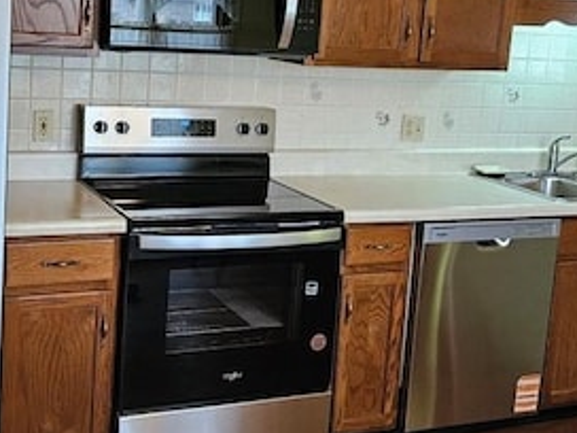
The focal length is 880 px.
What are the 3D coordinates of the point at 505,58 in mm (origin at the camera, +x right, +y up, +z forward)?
(850, 626, 3490)

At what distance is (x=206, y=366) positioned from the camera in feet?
9.29

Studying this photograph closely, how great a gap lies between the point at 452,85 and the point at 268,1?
1.16m

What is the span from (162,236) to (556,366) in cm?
178

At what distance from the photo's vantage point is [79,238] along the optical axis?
2585 mm

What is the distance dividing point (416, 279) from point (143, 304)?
1.02 m

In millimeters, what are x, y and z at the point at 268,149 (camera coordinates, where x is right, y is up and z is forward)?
(-81, 263, 3423)

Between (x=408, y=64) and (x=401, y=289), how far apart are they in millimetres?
837

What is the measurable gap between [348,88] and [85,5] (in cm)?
124

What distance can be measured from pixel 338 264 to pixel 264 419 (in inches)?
22.3

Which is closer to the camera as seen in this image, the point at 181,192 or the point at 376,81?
the point at 181,192

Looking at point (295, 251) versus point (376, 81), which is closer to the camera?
point (295, 251)

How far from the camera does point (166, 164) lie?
3224 millimetres

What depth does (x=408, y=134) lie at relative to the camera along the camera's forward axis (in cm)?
374

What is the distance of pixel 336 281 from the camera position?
9.80 ft

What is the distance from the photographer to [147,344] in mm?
2724

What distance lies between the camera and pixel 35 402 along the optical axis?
265 cm

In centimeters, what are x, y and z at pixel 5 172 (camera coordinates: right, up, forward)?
(-74, 11, 225)

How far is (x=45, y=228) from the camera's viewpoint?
2512 mm

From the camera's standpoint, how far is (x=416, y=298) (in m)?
3.19

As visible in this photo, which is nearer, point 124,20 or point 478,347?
point 124,20
